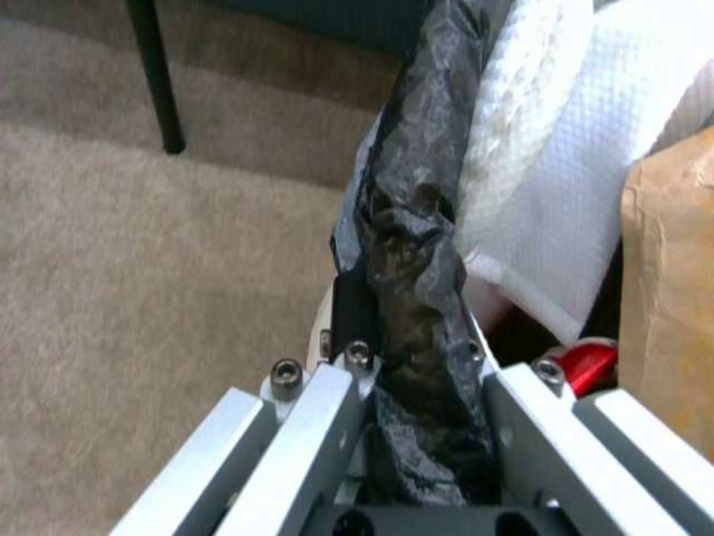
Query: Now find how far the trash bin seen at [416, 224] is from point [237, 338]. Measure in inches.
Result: The distance is about 13.1 inches.
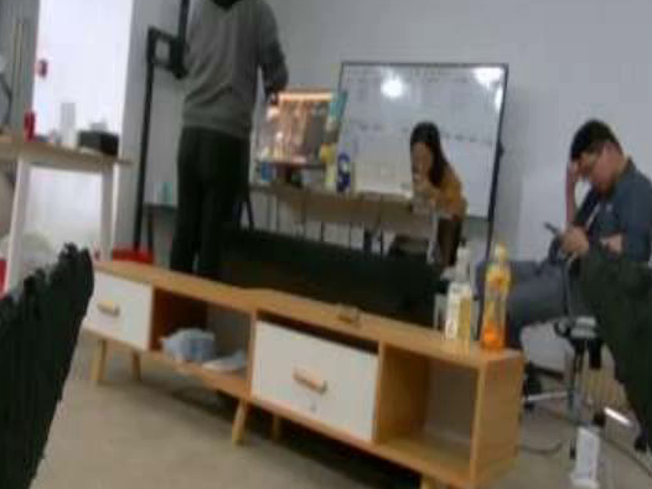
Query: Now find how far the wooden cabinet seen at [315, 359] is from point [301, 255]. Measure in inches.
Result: The distance is about 16.8 inches.
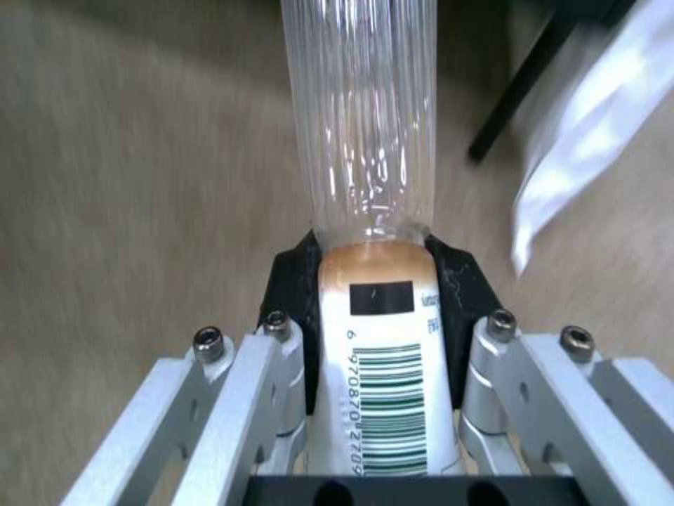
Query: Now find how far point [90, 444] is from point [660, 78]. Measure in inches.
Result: The distance is about 23.9 inches.
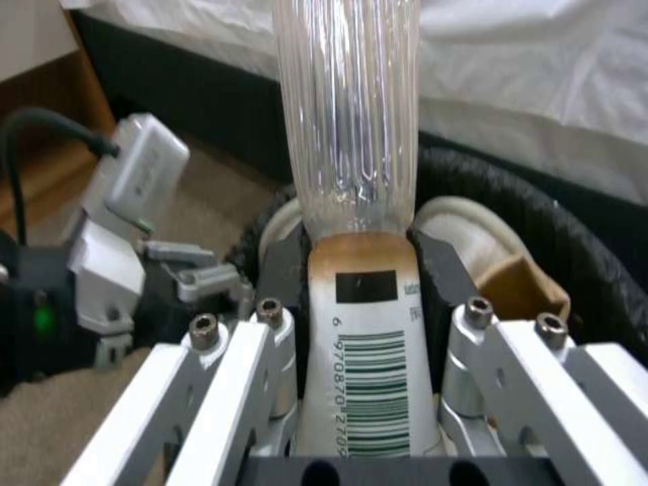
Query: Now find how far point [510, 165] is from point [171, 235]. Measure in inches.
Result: The distance is about 30.4 inches.
